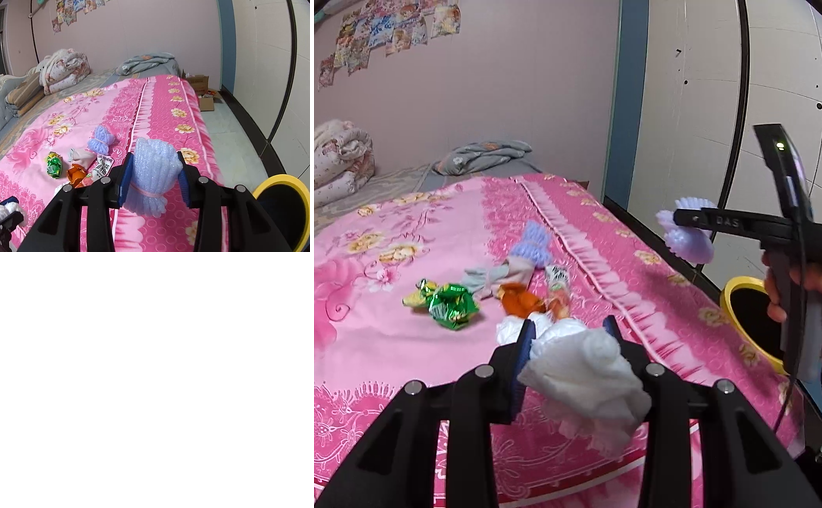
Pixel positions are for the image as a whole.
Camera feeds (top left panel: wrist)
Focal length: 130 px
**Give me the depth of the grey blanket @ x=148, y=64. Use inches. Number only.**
43.8

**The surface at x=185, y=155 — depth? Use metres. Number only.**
0.275

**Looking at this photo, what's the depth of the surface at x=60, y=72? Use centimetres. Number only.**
105.9

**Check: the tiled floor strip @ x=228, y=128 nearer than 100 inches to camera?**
yep

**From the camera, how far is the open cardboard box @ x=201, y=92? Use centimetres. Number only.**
139.3

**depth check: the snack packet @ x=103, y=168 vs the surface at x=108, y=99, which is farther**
surface at x=108, y=99

